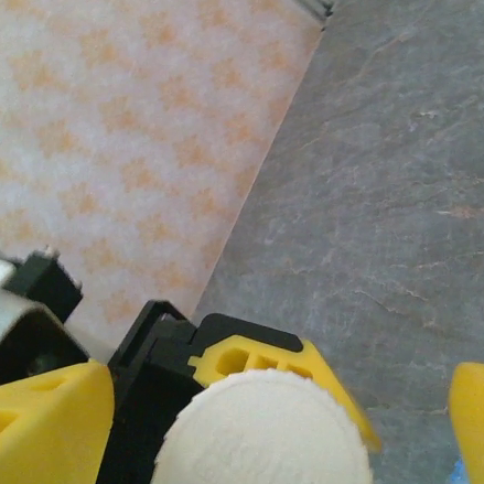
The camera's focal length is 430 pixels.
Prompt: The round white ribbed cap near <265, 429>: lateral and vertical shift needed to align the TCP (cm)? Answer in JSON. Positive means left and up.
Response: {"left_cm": 0.3, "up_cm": -0.1}

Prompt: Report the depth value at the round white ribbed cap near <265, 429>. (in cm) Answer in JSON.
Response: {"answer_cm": 8.4}

